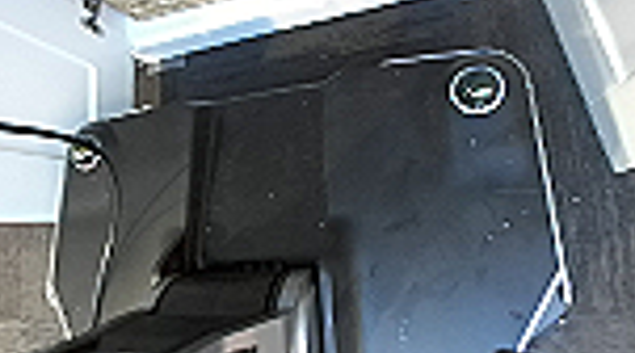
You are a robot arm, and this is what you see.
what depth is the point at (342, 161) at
43.8 cm.
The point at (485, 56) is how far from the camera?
41.4 cm.
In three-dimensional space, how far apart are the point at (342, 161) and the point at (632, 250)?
50.5 cm.
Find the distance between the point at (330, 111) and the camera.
45.9 cm.
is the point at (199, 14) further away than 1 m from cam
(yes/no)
No.
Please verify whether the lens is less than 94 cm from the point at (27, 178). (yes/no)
Yes.
